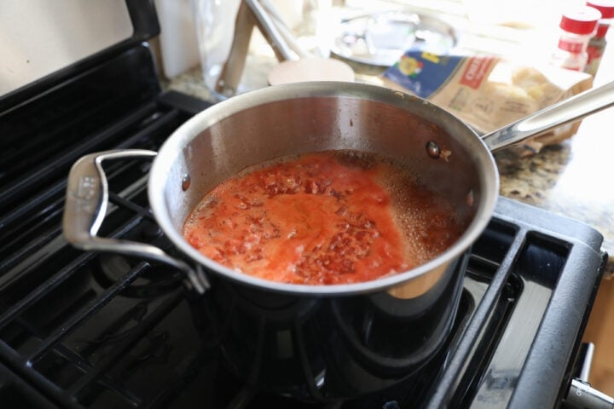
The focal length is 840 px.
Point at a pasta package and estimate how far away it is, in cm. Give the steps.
Pixel: (488, 90)
Opposite edges: (385, 72), (578, 121)
Span in pixels = sqrt((578 - 385)**2 + (121 - 72)**2) = 199 px
Actual span ~ 21.6 cm
Depth = focal length * actual span / span in pixels = 840 * 21.6 / 199 = 91.2 cm
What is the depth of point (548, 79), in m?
0.887
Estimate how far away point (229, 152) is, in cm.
77.7
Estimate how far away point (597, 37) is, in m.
0.917
